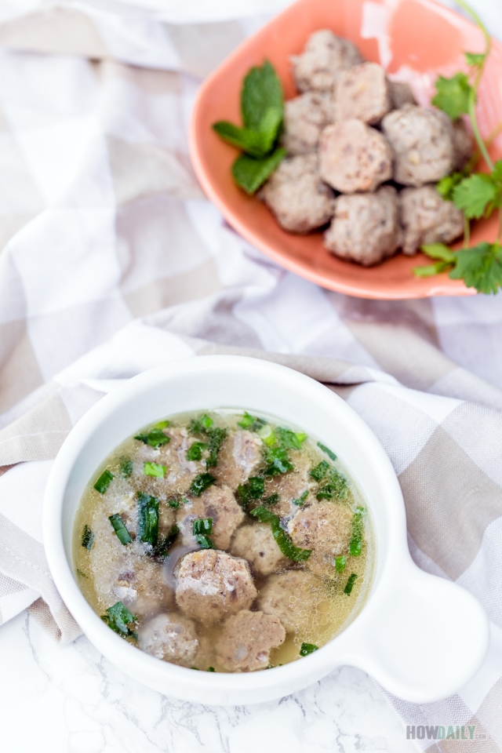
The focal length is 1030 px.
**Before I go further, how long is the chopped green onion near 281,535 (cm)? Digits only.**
2.8

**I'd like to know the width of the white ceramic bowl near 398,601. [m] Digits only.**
0.160

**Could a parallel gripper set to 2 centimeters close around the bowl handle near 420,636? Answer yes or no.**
No.

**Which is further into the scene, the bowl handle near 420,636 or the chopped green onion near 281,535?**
chopped green onion

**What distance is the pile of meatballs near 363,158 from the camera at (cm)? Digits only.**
48.4

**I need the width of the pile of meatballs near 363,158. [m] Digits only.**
0.103

